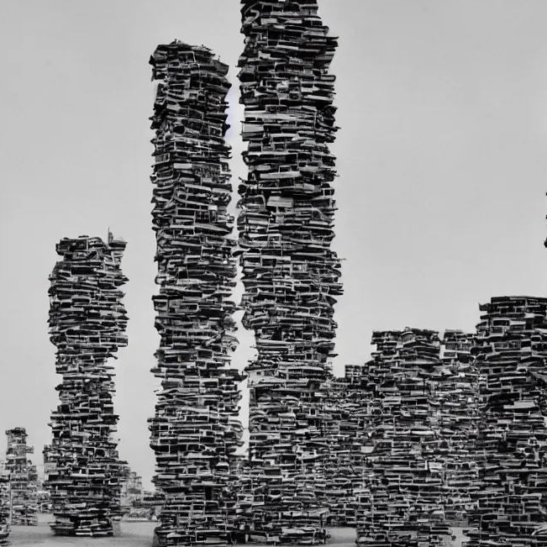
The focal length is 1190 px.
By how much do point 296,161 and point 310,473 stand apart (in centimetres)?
662

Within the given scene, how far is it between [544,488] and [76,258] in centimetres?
1391

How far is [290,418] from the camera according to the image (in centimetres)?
2526

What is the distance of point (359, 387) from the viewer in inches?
1333

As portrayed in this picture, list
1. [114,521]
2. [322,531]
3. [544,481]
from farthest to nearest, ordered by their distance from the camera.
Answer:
1. [114,521]
2. [322,531]
3. [544,481]

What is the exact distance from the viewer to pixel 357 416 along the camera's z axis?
32649 millimetres

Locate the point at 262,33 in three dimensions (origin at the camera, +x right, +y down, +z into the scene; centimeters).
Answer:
(-24, -523, 2570)

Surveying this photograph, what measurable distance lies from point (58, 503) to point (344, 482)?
8.52m

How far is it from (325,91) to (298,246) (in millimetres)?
3471

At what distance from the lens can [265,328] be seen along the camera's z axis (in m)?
25.5

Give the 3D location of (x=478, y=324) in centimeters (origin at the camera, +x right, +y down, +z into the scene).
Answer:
(386, 96, 2258)

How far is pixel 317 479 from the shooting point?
25367 mm

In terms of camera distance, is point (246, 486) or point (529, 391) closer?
point (529, 391)

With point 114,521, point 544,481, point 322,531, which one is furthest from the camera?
point 114,521

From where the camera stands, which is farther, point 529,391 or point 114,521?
point 114,521

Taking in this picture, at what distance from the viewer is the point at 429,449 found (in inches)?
974

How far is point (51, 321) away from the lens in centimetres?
3037

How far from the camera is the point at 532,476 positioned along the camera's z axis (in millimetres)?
21476

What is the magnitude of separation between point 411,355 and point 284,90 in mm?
6259

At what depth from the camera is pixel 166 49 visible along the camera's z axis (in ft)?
84.7

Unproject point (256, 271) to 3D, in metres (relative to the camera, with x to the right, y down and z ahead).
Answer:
(-0.36, -0.04, 25.49)

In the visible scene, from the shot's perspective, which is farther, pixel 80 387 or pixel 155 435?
pixel 80 387

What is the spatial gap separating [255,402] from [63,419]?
6402 mm
